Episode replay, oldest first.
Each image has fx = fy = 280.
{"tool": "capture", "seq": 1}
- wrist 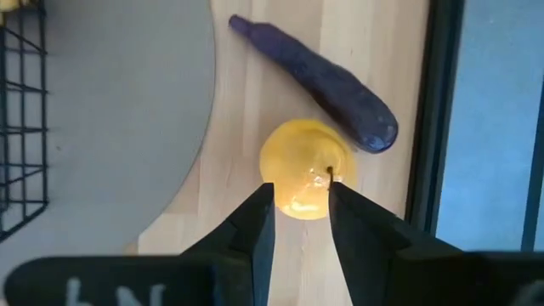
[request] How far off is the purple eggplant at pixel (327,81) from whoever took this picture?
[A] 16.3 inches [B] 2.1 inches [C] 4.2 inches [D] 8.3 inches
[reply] [D] 8.3 inches
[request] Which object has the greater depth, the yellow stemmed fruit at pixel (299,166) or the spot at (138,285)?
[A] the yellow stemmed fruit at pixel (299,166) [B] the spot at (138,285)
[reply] [A] the yellow stemmed fruit at pixel (299,166)
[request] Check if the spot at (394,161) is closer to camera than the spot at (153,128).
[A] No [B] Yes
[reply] [A] No
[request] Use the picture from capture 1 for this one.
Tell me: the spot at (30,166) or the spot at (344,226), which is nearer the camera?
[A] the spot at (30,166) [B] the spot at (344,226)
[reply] [B] the spot at (344,226)
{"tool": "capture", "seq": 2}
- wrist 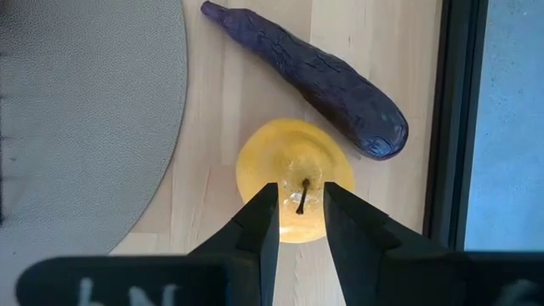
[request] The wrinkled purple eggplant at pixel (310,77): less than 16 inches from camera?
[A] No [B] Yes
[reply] [B] Yes
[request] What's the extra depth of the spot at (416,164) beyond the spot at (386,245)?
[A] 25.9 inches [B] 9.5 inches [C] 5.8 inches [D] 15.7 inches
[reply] [C] 5.8 inches
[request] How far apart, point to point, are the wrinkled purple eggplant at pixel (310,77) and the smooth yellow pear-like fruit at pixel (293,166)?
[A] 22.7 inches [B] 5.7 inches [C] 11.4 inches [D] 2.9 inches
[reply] [D] 2.9 inches
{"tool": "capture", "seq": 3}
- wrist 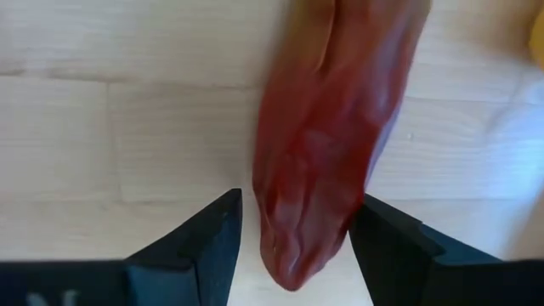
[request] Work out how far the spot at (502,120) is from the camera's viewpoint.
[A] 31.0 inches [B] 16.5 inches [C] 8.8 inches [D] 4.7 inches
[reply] [D] 4.7 inches
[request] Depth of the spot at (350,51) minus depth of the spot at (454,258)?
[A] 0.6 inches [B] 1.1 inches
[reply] [B] 1.1 inches
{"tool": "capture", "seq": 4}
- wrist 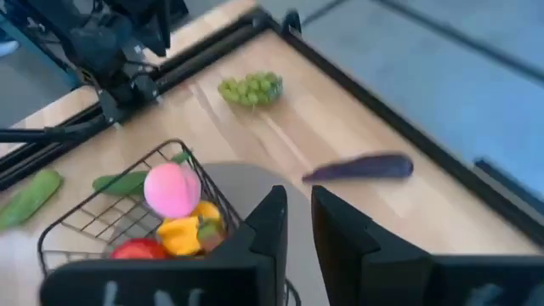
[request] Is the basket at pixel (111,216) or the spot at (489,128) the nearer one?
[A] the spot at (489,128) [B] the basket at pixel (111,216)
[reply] [B] the basket at pixel (111,216)
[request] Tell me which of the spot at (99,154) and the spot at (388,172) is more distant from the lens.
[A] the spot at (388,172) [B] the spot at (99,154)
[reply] [B] the spot at (99,154)
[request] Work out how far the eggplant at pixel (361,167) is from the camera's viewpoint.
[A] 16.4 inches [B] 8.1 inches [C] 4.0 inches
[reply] [A] 16.4 inches
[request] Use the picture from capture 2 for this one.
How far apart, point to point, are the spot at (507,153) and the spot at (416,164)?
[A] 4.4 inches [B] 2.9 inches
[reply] [B] 2.9 inches
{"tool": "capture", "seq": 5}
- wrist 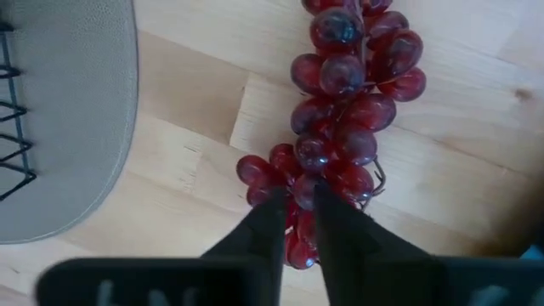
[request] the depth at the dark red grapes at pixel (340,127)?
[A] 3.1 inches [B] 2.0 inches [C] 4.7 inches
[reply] [C] 4.7 inches
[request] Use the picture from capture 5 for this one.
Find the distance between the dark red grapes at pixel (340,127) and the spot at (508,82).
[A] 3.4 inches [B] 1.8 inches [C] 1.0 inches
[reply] [A] 3.4 inches
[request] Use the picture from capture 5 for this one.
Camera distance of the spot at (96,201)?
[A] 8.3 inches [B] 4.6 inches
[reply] [A] 8.3 inches
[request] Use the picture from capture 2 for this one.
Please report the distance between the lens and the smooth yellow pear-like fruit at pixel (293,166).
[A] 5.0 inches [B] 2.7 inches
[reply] [A] 5.0 inches
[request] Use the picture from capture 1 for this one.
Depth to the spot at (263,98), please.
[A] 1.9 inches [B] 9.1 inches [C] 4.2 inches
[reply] [B] 9.1 inches
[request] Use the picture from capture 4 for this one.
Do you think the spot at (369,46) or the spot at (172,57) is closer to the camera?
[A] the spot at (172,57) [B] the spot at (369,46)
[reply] [A] the spot at (172,57)
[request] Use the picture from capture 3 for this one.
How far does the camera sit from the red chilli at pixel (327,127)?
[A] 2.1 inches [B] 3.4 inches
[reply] [B] 3.4 inches
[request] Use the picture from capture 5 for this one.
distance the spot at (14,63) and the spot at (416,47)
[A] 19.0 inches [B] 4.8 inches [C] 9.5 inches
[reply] [C] 9.5 inches
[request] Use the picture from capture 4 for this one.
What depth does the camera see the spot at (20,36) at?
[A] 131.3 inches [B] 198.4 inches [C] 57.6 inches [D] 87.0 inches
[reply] [C] 57.6 inches
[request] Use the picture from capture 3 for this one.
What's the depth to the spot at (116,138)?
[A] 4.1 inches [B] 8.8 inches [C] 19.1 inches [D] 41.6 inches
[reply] [A] 4.1 inches
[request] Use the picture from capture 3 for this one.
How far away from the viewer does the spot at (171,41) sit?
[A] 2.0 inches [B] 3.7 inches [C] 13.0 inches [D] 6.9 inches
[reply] [B] 3.7 inches
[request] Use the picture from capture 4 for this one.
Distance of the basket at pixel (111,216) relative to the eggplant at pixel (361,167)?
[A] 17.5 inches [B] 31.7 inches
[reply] [A] 17.5 inches
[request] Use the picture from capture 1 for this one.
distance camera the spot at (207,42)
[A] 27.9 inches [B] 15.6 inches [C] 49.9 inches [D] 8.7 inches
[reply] [D] 8.7 inches
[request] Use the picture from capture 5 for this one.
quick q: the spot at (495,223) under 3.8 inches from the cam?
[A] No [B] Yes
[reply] [A] No
